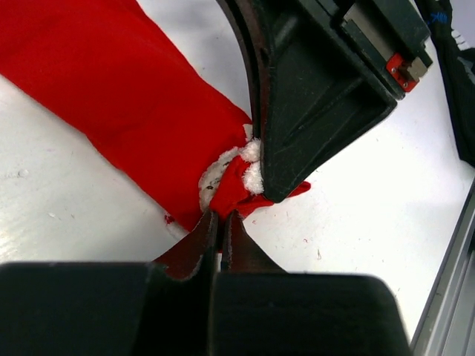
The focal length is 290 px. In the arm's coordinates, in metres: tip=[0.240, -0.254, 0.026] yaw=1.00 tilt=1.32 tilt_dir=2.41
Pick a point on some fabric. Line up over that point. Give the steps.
Fabric: pixel (93, 59)
Where the gripper would land: (208, 221)
Gap right in the image ≈ -0.075 m
Gap up in the image ≈ 0.067 m
Image right, in the arm's axes = (cos(yaw), sin(yaw)) = (cos(1.00), sin(1.00)) = (0.540, 0.841)
Image up, in the arm's axes = (-sin(yaw), cos(yaw)) = (-0.841, 0.540)
Move = gap right × image right + gap up × image up = -0.075 × (0.540, 0.841) + 0.067 × (-0.841, 0.540) = (-0.097, -0.027) m
New position = tip + move = (0.240, -0.254) + (-0.097, -0.027) = (0.143, -0.281) m
Length of the move = √((-0.097)² + (-0.027)²) = 0.101 m
Lined up before moving (within 0.02 m)? 0.101 ≥ 0.02, so no
